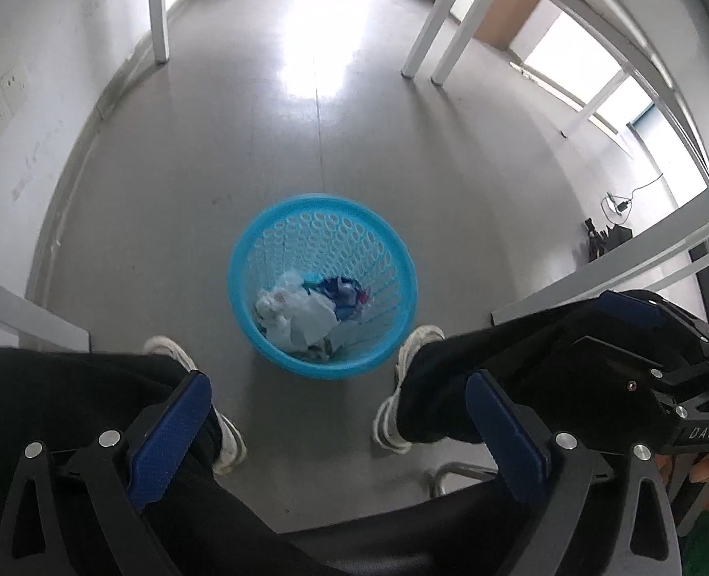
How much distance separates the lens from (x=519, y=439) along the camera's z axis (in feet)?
0.243

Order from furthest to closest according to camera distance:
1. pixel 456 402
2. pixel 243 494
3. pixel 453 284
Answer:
1. pixel 453 284
2. pixel 243 494
3. pixel 456 402

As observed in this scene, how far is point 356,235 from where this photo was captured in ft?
1.729

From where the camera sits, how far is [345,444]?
1.933 feet

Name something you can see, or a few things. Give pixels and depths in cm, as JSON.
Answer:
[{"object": "round blue perforated basket", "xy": [334, 235], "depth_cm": 54.3}, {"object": "trash", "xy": [303, 312], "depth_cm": 56.0}]

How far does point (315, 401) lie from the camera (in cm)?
60.4

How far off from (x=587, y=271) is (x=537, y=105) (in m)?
1.689

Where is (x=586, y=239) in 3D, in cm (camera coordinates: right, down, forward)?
(103.9, -21.2, 112.5)

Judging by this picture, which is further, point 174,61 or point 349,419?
point 174,61

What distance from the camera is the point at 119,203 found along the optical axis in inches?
23.91

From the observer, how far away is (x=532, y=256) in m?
0.943

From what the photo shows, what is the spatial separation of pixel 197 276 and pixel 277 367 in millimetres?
259

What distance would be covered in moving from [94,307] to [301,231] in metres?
0.496

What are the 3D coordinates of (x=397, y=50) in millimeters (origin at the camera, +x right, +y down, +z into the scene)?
(230, -1173, 1232)

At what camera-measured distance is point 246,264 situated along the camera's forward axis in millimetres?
433

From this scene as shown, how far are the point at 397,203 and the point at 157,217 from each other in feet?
2.035

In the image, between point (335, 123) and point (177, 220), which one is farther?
point (335, 123)

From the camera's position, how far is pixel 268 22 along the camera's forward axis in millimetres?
1067
